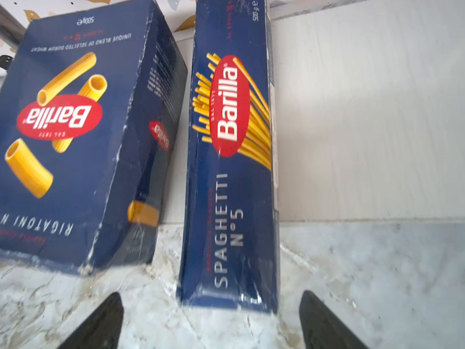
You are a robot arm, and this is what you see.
So if I just push forward from here, do I pass within 0.05 meters of the slim spaghetti box located at (230,174)? Answer in JSON.
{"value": true}
How far left or right should I steer the arm to line up with the rigatoni box located at (65,146) (m)? Answer in JSON. Count right as positive.
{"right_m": -0.109}
Distance the end effector must still advance to draw even with the rigatoni box located at (65,146) (m)? Answer in JSON.
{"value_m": 0.091}
Estimate how much forward motion is left before the fingertips come level with the slim spaghetti box located at (230,174). In m, please. Answer in JSON.
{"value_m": 0.078}
